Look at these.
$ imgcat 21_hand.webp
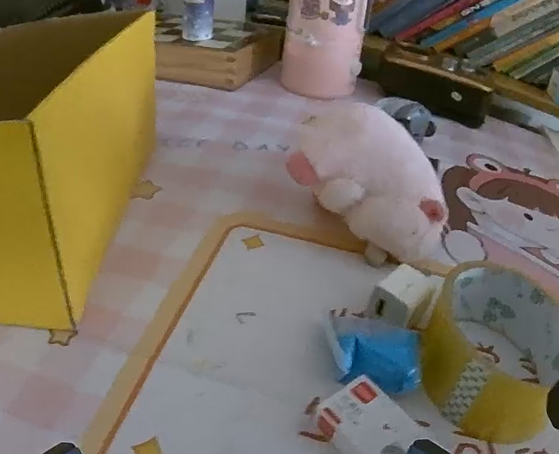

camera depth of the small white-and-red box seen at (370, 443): 0.19 m
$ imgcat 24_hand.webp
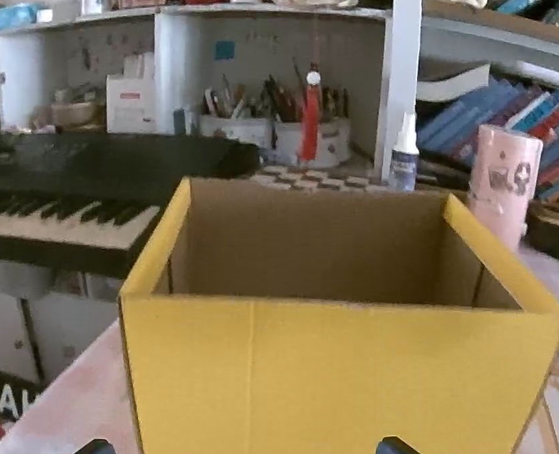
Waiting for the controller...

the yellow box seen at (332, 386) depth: 0.25 m
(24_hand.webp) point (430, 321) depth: 0.23 m
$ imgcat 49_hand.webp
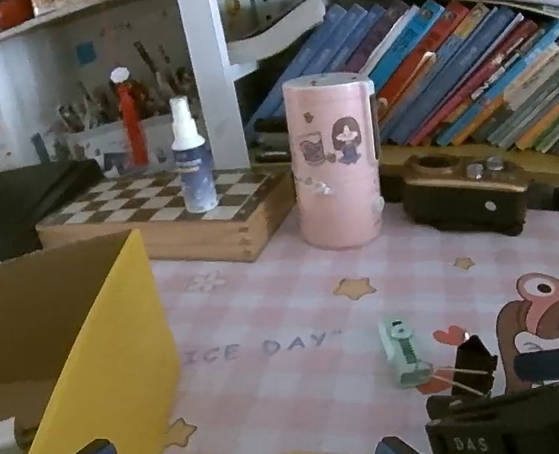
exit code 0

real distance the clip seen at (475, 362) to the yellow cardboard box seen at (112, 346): 0.21 m
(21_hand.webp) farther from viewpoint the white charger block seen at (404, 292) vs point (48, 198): the white charger block seen at (404, 292)
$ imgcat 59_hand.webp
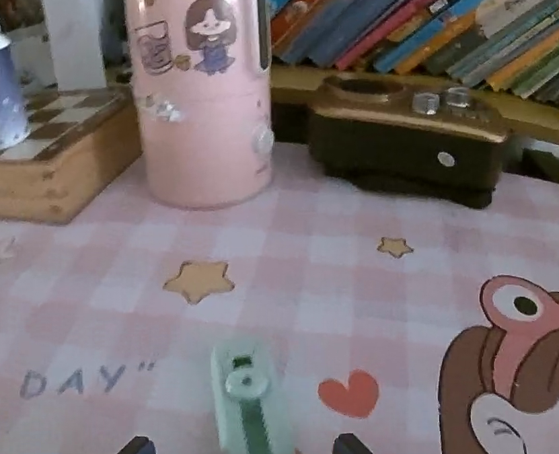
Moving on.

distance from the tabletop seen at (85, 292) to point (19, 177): 0.10 m
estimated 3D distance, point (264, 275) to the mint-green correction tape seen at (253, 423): 0.10 m
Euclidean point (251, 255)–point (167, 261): 0.05 m
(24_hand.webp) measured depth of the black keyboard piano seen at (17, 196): 0.70 m
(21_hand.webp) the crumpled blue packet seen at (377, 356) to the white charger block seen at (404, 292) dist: 0.05 m
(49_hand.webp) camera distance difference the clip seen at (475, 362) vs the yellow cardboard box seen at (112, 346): 0.04 m
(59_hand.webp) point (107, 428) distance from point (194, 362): 0.05 m
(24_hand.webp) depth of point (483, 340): 0.24 m
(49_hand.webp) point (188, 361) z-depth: 0.37 m
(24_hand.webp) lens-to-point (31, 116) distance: 1.03 m
